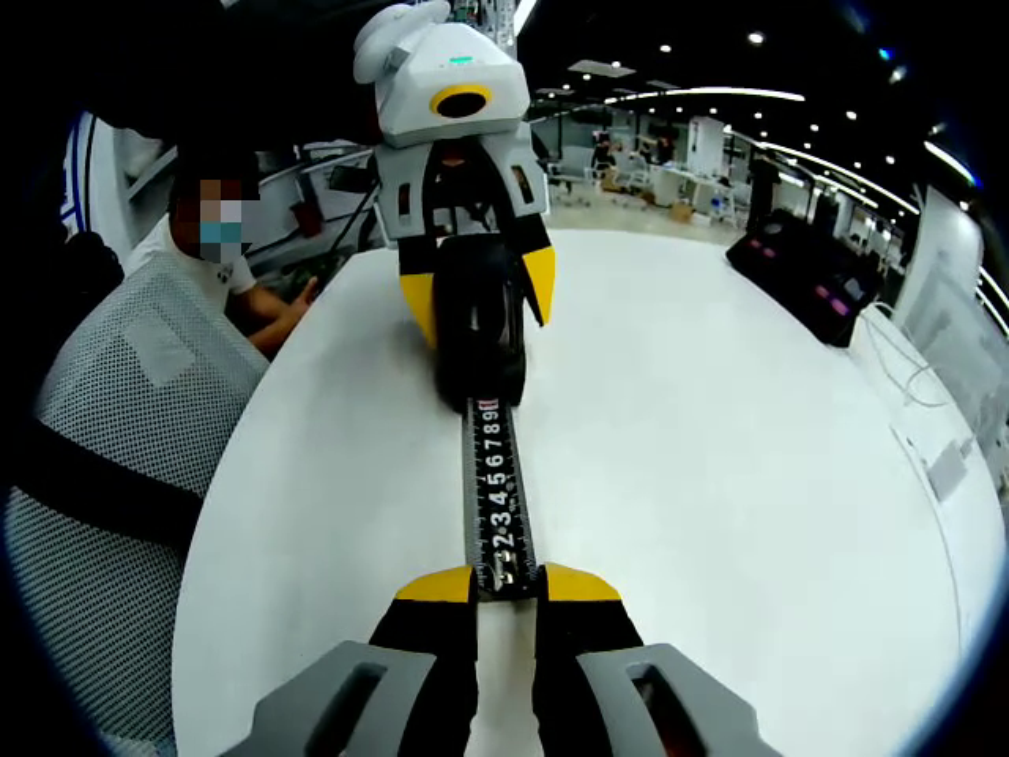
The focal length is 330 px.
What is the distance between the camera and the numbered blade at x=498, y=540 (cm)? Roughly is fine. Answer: 12 cm
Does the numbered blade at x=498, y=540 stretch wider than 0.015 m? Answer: yes
